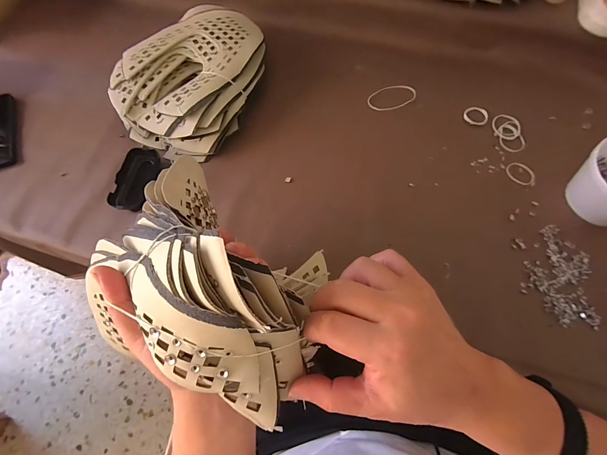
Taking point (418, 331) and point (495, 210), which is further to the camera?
point (495, 210)

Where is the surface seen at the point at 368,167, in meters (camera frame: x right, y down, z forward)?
(0.109, -0.102, 0.510)

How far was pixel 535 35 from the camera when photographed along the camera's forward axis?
553 millimetres

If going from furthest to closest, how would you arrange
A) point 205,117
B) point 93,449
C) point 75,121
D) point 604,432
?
point 93,449 → point 75,121 → point 205,117 → point 604,432

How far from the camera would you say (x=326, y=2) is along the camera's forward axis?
58.3 cm

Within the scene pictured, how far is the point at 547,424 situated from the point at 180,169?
1.271ft

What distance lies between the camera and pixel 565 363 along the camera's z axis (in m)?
0.39

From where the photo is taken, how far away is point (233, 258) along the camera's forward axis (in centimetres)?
20.8

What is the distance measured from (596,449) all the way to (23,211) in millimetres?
767

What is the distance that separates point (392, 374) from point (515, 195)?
42.7 cm

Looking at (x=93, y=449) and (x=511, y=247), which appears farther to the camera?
(x=93, y=449)

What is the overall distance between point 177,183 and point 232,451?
0.24 metres

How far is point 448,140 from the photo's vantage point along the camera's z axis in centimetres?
52.5

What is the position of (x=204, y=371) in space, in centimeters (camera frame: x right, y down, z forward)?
(-6.5, 9.5, 20.0)

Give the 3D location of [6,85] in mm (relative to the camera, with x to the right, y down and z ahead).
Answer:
(-576, -276, 586)

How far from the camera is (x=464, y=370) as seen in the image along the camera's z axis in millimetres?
217

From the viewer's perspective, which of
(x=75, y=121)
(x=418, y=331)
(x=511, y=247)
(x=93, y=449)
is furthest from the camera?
(x=93, y=449)

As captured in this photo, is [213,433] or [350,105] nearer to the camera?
[213,433]

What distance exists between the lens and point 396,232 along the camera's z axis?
48.0 cm

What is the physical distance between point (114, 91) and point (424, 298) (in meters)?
0.59

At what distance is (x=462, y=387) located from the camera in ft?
0.69

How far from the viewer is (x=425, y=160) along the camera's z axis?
1.694 feet

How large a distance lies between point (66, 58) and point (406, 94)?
2.240ft
